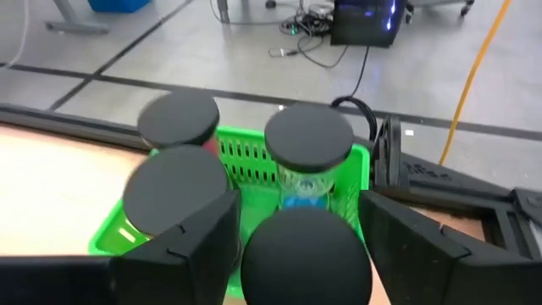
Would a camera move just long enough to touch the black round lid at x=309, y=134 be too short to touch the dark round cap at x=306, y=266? no
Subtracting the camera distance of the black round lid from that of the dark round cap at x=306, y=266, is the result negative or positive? negative
